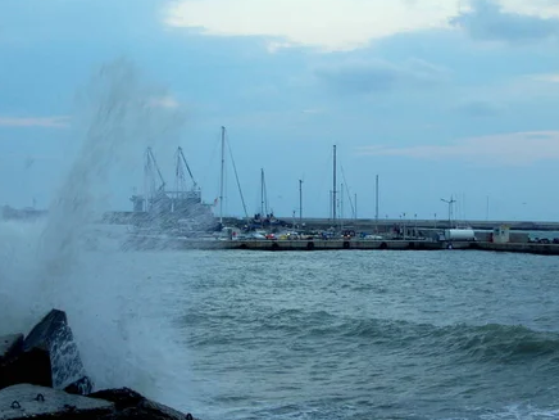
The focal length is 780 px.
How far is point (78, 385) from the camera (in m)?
8.24
